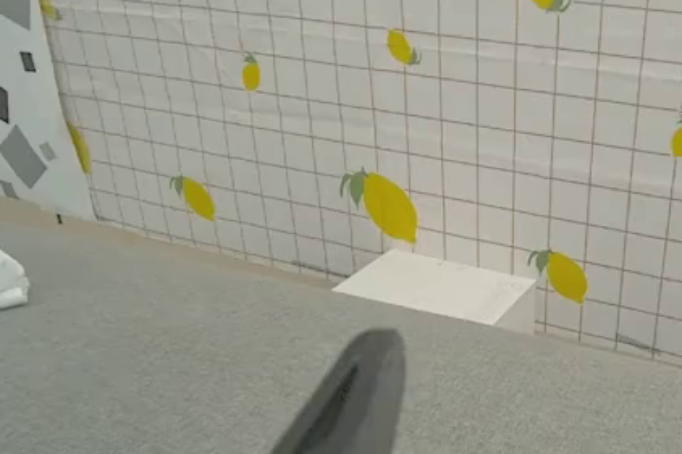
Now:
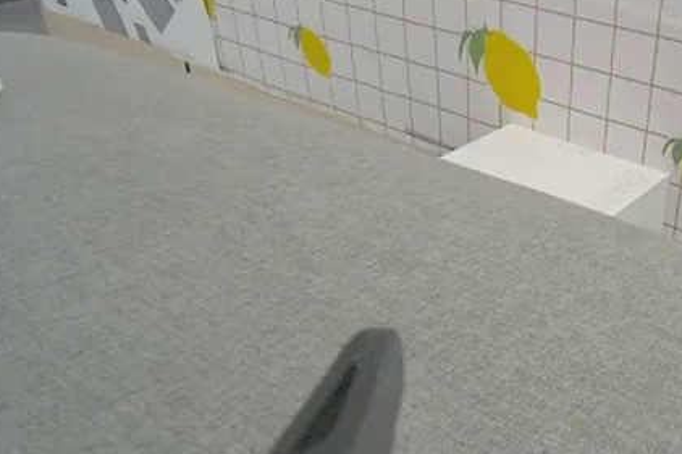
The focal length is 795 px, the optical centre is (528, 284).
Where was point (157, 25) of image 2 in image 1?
[26, 181]
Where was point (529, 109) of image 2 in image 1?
[408, 235]
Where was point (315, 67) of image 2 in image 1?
[199, 211]
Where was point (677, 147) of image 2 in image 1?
[540, 258]
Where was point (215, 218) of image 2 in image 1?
[263, 371]
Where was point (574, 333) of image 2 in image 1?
[536, 418]
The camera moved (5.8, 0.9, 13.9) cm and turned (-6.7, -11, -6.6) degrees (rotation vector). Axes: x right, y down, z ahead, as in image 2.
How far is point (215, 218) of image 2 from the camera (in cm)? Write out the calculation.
Match in image 1: (263, 371)
Lens distortion: small
With the camera's turn undone = (263, 371) rotated by (6.7, 11, 6.6) degrees = (422, 255)
Shift in x = 422 − 215 = 207 px
Pixels from centre = 422 − 528 = -106 px
Depth = (focal length × move right − pixels from centre × move ahead) ÷ shift = (795 × 5.8 − (-106) × 13.9) ÷ 207 = (4611 − (-1473.4)) ÷ 207 = 6084.4 ÷ 207 = 29.4 cm
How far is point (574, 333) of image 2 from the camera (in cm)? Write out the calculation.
Match in image 1: (536, 418)
Lens distortion: small
With the camera's turn undone = (536, 418) rotated by (6.7, 11, 6.6) degrees = (679, 334)
Shift in x = 679 − 574 = 105 px
Pixels from centre = 679 − 528 = 151 px
Depth = (focal length × move right − pixels from centre × move ahead) ÷ shift = (795 × 5.8 − 151 × 13.9) ÷ 105 = (4611 − 2098.9) ÷ 105 = 2512.1 ÷ 105 = 23.9 cm
